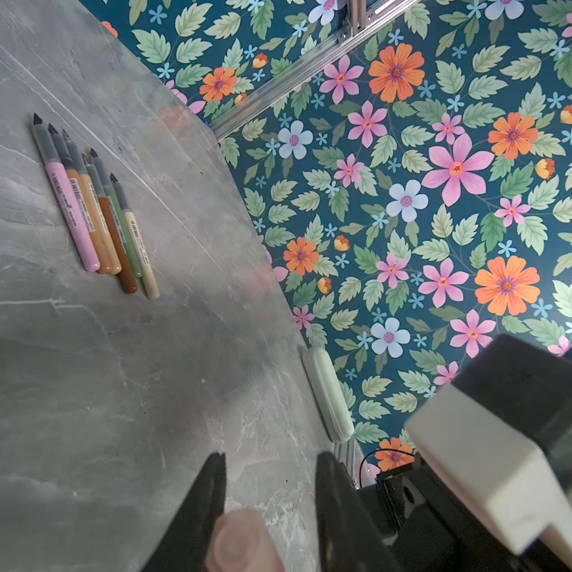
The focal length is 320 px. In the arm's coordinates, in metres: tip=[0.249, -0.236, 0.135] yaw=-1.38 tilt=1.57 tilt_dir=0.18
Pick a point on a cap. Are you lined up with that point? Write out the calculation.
Cap: pixel (240, 542)
Where the gripper would land if it went straight down: below the picture
Error right in the picture ≈ -0.017 m
Error up in the picture ≈ -0.025 m, after correcting for the viewing angle (in raw pixels, the point is above the landing spot)
Picture right, in the arm's axes = (cos(yaw), sin(yaw)) = (cos(-1.38), sin(-1.38)) = (0.190, -0.982)
Picture up, in the arm's axes = (-sin(yaw), cos(yaw)) = (0.982, 0.190)
Move = error right * picture right + error up * picture up = -0.017 * (0.190, -0.982) + (-0.025) * (0.982, 0.190) = (-0.028, 0.012) m
Target = tip + move = (0.249, -0.236) + (-0.028, 0.012) = (0.221, -0.224) m
Length of the move = sqrt((-0.028)^2 + 0.012^2) = 0.030 m
Lined up (within 0.02 m)? 0.030 >= 0.02, so no
